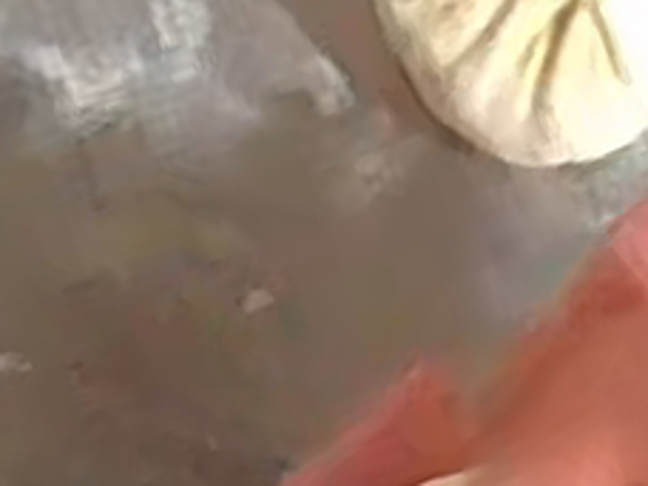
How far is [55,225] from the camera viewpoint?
422 mm

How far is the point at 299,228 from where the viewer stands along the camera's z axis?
1.364ft

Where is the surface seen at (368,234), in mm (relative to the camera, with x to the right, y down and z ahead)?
(10, -2, 414)

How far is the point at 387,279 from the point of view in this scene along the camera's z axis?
0.413 meters

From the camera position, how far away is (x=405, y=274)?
41.3cm

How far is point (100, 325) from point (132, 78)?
0.179 ft

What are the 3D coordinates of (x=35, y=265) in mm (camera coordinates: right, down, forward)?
(-62, 5, 422)

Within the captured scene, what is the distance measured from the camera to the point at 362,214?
0.415 m

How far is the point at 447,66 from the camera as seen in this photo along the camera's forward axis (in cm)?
38.2

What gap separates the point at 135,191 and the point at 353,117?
1.97 inches

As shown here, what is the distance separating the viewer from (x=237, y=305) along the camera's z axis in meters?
0.415

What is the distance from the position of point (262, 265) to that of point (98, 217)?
0.038 m

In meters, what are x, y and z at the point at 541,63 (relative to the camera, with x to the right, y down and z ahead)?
(0.043, -0.036, 0.375)

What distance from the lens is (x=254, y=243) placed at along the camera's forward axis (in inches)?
16.38

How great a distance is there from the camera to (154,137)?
16.60 inches
